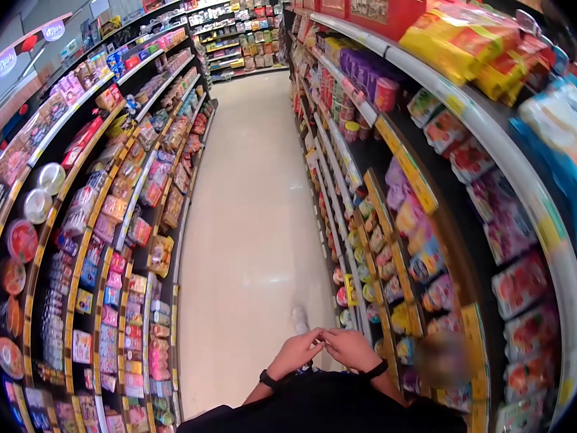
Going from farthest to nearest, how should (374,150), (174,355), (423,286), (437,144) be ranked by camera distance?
(174,355) > (374,150) > (423,286) > (437,144)

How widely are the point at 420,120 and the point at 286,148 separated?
1959 mm

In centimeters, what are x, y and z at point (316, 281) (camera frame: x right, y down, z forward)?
(22.0, 51.1, 167.1)

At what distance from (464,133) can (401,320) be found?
1.852 ft

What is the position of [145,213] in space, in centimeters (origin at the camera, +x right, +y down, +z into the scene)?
(-118.1, -2.6, 154.8)

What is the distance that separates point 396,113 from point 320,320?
1.354m

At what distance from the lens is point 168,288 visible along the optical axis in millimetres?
1566

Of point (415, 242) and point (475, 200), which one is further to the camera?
point (415, 242)

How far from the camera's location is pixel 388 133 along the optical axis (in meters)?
0.502

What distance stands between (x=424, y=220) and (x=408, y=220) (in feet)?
0.218

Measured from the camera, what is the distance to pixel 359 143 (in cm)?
92.5

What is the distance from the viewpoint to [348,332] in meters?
0.451

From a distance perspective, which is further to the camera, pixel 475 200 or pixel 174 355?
pixel 174 355

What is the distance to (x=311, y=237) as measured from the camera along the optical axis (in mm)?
1851

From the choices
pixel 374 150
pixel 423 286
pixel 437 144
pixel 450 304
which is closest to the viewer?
pixel 450 304

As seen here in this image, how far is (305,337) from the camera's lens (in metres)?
0.470

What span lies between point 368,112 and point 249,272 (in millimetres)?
1658

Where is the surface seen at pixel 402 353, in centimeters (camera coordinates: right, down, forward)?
(36.6, 43.8, 54.1)

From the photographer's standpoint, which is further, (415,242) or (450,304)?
(415,242)

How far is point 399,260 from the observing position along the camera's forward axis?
54.6 centimetres

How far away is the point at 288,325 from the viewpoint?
1.478 metres

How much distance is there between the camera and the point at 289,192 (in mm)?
2033

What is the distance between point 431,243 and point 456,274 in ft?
0.445
